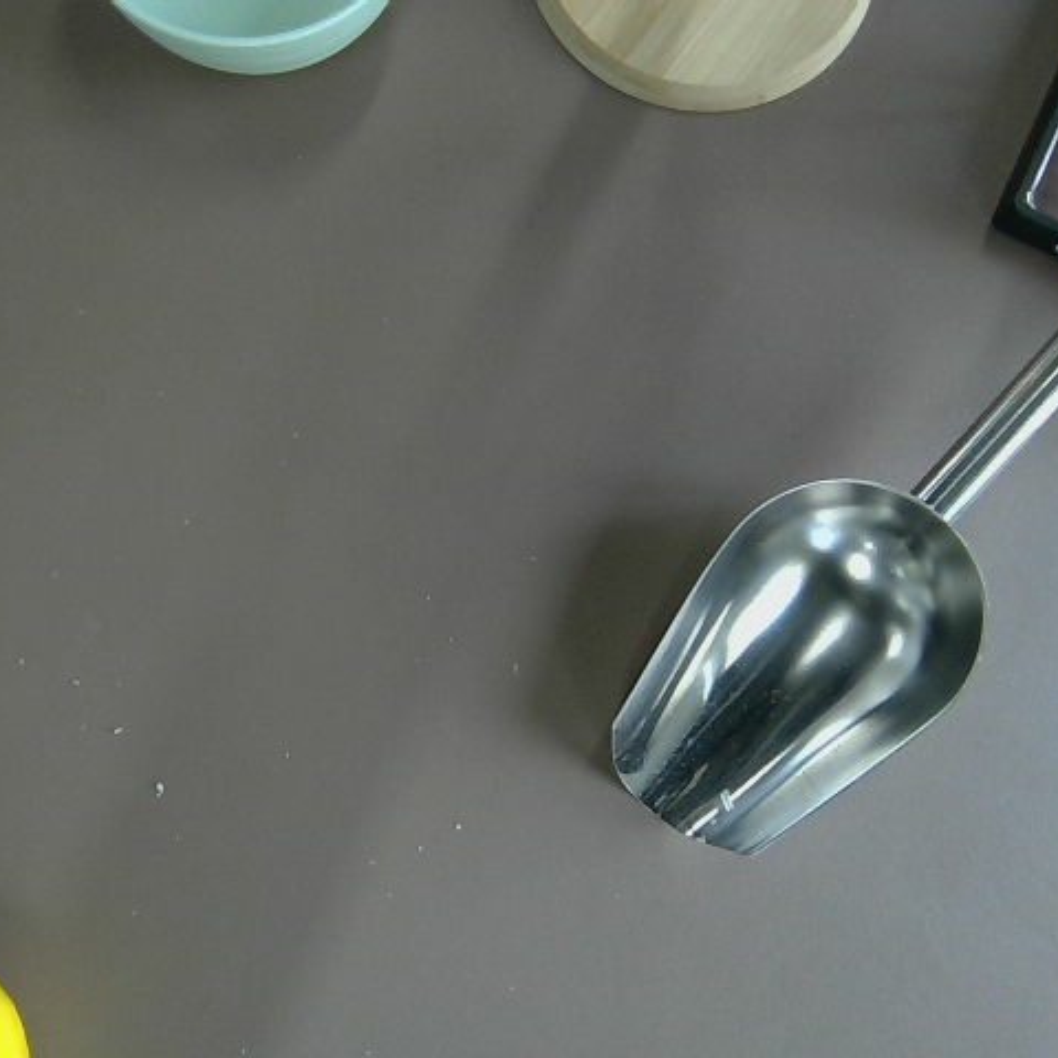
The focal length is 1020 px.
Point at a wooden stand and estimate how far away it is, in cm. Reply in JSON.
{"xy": [673, 54], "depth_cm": 41.8}
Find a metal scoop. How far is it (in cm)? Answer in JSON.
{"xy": [821, 640], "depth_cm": 37.8}
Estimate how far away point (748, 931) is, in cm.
38.5
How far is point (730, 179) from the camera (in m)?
0.424
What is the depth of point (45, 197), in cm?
41.3
